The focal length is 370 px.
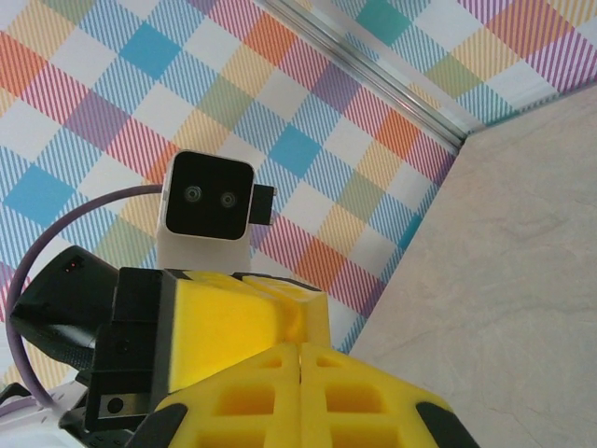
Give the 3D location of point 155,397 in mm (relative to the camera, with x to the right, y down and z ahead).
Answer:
(-55, 68, 145)

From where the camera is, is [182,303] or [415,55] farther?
[415,55]

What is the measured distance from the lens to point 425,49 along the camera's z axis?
0.695 meters

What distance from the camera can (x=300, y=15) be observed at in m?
0.778

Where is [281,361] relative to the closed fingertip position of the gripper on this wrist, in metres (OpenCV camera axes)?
(-0.004, -0.005, -0.011)

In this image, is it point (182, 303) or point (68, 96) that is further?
point (68, 96)

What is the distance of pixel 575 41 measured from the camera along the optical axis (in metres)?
0.526

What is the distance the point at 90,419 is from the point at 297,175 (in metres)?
0.663

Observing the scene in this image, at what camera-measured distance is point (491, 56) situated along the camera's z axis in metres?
0.624

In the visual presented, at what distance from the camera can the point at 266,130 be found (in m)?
0.769

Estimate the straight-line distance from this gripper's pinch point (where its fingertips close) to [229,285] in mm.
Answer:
44

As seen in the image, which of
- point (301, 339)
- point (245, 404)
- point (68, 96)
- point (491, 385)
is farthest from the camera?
point (68, 96)

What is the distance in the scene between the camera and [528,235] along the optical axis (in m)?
0.473

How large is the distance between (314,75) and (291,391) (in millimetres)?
817

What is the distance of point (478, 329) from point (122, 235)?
617mm

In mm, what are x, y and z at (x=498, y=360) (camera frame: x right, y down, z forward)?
(228, 151, 405)

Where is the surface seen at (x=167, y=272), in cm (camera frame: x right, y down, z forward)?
(-5.2, 1.9, 14.9)

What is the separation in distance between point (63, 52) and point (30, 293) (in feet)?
2.200

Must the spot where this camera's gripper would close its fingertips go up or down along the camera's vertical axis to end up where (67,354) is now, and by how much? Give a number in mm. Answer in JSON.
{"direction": "down", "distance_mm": 46}

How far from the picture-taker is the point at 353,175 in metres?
0.808

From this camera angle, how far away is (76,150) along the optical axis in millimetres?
684

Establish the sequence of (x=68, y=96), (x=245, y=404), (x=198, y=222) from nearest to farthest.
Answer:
1. (x=245, y=404)
2. (x=198, y=222)
3. (x=68, y=96)

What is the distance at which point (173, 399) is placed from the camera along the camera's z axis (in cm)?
6.7

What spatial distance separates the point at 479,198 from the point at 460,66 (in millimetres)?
260

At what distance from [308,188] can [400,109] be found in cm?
29.0

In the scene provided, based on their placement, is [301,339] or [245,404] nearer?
[245,404]

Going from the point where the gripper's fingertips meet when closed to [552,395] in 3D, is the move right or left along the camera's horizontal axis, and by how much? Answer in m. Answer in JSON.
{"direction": "right", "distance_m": 0.237}
